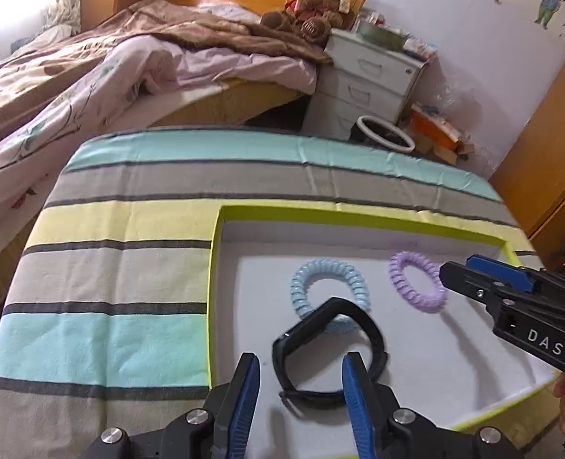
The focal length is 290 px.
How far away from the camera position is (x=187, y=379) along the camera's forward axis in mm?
134

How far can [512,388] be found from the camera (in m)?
0.158

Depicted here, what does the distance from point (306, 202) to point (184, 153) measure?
13.0cm

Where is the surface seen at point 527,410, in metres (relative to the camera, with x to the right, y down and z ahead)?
(0.207, 0.141, 0.145)

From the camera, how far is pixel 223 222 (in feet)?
0.621

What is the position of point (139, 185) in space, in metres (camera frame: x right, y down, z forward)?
(-0.124, -0.043, 0.233)

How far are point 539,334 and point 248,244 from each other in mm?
186

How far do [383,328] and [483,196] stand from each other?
322 mm

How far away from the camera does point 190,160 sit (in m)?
0.267

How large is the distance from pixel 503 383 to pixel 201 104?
83.6 centimetres

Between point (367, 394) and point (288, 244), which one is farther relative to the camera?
point (288, 244)

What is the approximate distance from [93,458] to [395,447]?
0.272 feet

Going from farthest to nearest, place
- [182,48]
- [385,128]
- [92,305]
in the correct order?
[385,128]
[182,48]
[92,305]

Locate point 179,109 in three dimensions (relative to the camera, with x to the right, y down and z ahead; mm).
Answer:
(-259, -311, 666)

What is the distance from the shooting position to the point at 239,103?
2.905ft

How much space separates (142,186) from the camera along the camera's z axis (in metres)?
0.232

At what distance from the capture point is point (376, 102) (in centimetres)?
111.8

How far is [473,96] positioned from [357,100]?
694mm

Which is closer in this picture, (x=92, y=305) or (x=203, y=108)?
(x=92, y=305)

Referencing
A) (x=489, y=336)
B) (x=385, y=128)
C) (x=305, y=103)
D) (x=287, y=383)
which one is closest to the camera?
(x=287, y=383)

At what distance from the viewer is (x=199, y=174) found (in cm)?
25.4

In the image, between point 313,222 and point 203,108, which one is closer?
point 313,222

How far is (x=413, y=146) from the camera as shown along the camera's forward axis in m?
1.054
